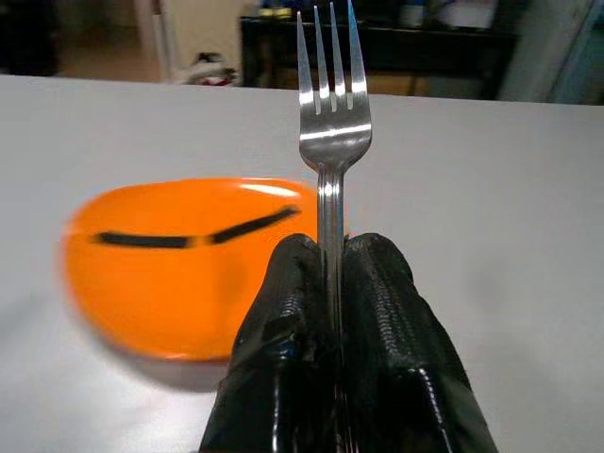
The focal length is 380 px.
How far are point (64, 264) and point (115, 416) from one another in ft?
0.413

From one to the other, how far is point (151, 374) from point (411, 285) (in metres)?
0.191

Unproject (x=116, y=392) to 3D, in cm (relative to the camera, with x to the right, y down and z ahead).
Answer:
(-9.8, 9.1, 20.6)

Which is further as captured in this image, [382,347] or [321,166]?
[321,166]

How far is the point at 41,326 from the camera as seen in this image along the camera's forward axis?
23.8 cm

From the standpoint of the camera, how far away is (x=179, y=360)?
21.1cm

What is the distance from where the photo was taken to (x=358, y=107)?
121 mm

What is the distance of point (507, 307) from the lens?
275 mm

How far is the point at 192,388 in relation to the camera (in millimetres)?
209

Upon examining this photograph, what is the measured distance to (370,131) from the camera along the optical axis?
0.118 meters

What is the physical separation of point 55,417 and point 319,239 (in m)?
0.184

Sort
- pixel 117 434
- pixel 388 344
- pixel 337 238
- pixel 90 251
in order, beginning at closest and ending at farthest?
pixel 388 344 < pixel 337 238 < pixel 117 434 < pixel 90 251

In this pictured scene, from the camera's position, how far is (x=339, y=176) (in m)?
0.109

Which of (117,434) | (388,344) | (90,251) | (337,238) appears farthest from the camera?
(90,251)

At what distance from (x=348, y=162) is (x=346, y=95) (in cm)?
2.5

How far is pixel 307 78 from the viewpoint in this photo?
12.5 cm

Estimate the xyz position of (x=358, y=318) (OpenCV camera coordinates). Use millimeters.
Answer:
(11, 17, 70)

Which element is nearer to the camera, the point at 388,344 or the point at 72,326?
the point at 388,344

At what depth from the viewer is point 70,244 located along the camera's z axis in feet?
0.946

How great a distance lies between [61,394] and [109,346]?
0.106 feet

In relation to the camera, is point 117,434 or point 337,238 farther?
point 117,434

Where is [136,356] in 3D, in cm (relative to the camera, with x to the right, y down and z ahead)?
(-9.5, 7.8, 22.3)
